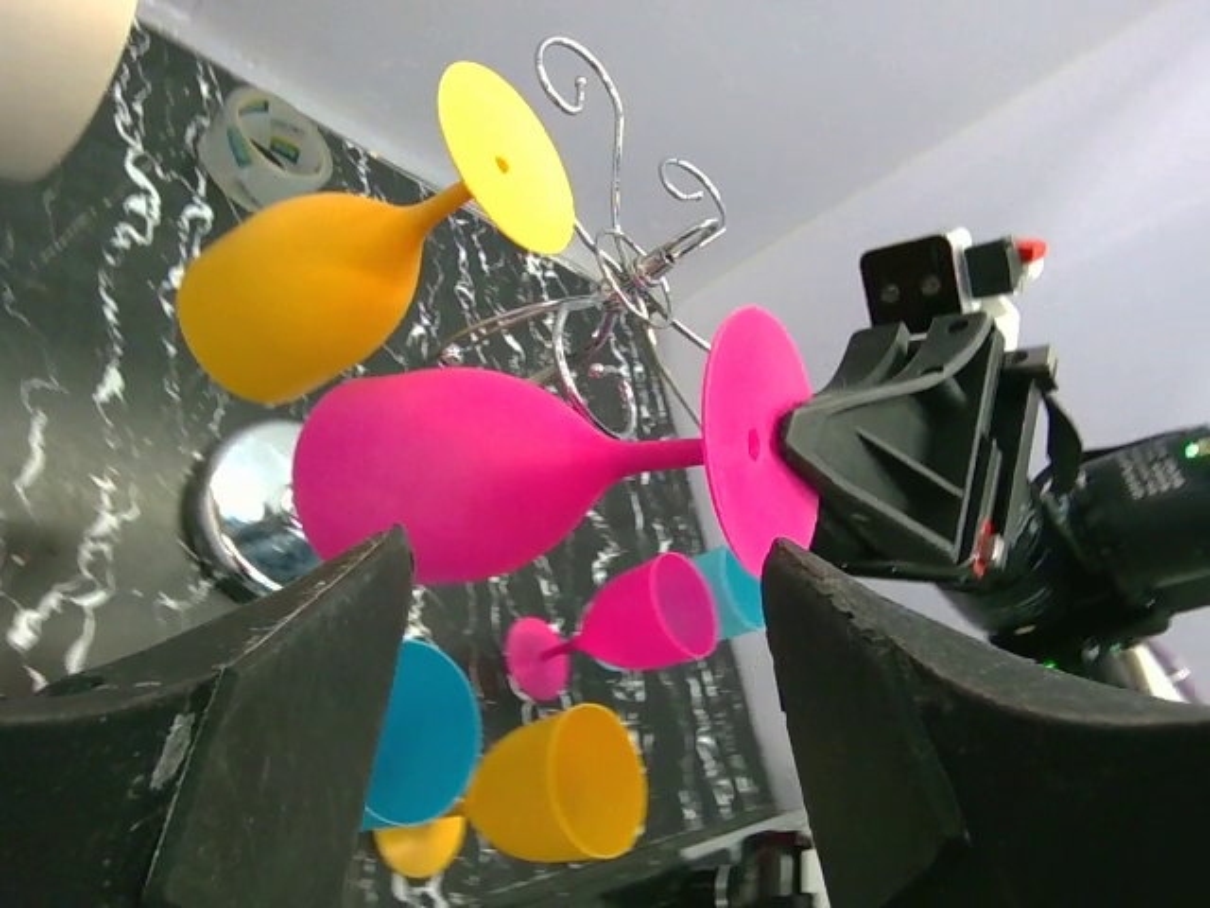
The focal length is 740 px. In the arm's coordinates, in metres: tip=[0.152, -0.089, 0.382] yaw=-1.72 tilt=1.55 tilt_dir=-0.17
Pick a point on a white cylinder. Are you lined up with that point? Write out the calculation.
White cylinder: pixel (61, 46)
Spot straight below the gripper: (6, 825)
Error right in the picture ~ -0.152 m, ignoring height (the point only appears right of the landing spot because of the viewpoint)
Error up in the picture ~ 0.279 m
Picture right, in the arm's axes = (cos(yaw), sin(yaw)) = (cos(-1.72), sin(-1.72)) = (-0.149, -0.989)
Picture up, in the arm's axes = (-sin(yaw), cos(yaw)) = (0.989, -0.149)
Move = error right * picture right + error up * picture up = -0.152 * (-0.149, -0.989) + 0.279 * (0.989, -0.149) = (0.299, 0.109) m
Target = tip + move = (0.152, -0.089) + (0.299, 0.109) = (0.451, 0.020) m
Length of the move = sqrt(0.299**2 + 0.109**2) = 0.318 m
Lined up (within 0.02 m)? 0.318 >= 0.02, so no
